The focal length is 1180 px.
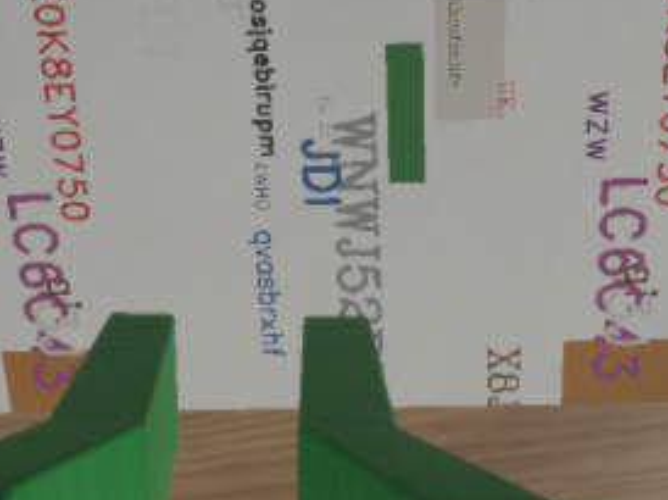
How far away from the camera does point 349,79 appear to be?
23.0 centimetres

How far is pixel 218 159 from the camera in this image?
0.780ft

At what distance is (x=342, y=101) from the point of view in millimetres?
232

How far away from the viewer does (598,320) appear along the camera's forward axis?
9.86 inches

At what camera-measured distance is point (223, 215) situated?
24.3cm

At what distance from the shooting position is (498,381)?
25.7 cm

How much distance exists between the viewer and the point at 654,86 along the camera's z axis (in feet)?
0.75
